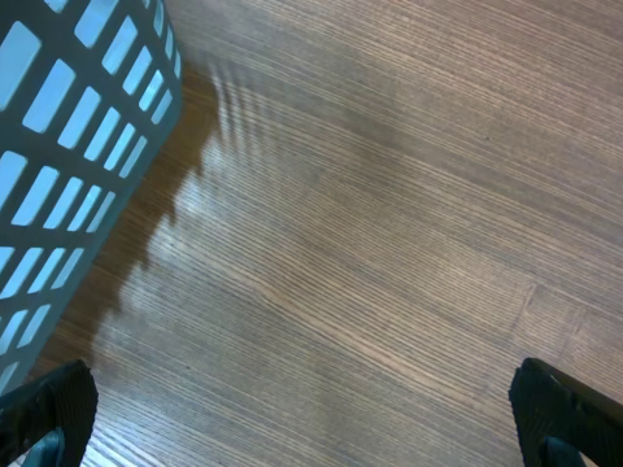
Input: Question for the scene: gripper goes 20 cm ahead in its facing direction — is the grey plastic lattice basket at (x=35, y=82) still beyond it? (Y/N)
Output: N
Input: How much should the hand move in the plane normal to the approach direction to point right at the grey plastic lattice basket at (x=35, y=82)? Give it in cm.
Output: 8.9 cm to the left, 5.7 cm up
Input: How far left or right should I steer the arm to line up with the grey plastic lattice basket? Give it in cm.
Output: 8.9 cm to the left
